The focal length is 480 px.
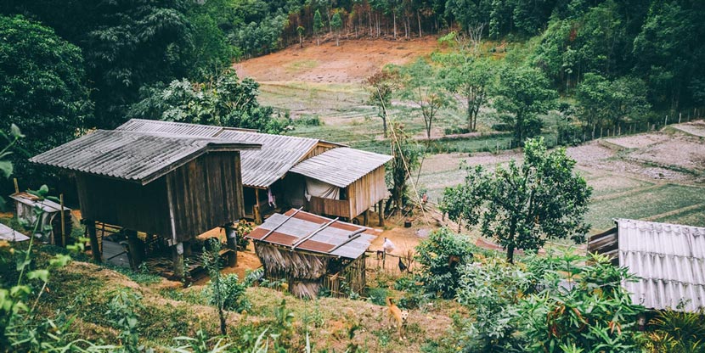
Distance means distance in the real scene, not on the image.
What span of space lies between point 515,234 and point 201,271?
979 cm

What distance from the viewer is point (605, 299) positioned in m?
5.68

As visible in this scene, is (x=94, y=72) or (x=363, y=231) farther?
(x=94, y=72)

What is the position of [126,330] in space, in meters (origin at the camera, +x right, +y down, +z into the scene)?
(-2.08, 1.42, 4.38)

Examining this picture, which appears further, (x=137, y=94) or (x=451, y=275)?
(x=137, y=94)

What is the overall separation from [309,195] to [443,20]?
181ft

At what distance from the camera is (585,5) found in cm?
5091

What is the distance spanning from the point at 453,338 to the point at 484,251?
31.1 feet

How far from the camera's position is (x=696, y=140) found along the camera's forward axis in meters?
33.2

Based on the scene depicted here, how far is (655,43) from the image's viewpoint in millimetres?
41031

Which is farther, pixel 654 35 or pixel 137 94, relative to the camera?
pixel 654 35

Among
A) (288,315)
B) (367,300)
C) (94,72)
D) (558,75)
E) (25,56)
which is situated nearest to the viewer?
(288,315)

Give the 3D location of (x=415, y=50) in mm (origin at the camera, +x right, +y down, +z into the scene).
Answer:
(8571, -17085, 64562)

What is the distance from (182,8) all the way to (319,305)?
1015 inches

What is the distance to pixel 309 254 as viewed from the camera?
12.6 m

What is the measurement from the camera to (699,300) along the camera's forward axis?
9.09m

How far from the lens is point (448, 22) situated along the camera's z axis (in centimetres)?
6819

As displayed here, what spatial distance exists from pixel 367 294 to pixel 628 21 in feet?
148

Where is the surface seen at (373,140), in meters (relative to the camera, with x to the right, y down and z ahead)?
(1.64, -2.84, 37.50)

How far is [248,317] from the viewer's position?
27.4 ft

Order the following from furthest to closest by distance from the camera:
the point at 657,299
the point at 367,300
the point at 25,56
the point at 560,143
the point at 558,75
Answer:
the point at 558,75 → the point at 560,143 → the point at 25,56 → the point at 367,300 → the point at 657,299

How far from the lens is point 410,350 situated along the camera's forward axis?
8.21 meters

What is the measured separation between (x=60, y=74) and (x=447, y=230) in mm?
17270
